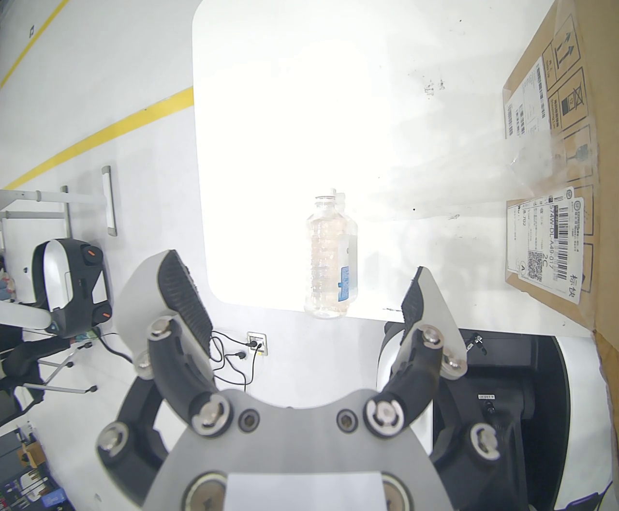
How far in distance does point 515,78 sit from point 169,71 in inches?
62.44

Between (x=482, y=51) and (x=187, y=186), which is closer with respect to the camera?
(x=482, y=51)

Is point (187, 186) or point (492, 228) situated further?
point (187, 186)

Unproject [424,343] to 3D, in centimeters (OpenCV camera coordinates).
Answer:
(4.8, 3.3, 8.8)

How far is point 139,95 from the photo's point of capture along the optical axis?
4.226 feet

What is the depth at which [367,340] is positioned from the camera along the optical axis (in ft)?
3.153

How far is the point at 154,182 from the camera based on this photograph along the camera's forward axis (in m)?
1.292

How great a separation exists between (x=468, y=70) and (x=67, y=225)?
96.63 inches

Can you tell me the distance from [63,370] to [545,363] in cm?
350.6

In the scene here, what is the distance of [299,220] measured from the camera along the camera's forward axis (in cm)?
37.7

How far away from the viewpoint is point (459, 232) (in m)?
0.293

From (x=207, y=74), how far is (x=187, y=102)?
96.5cm

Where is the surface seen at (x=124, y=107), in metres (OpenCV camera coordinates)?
(-1.089, -0.924, 1.342)

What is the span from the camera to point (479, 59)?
0.272 meters

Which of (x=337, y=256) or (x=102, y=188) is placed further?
(x=102, y=188)

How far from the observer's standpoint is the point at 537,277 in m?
0.194

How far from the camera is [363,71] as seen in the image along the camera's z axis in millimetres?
322
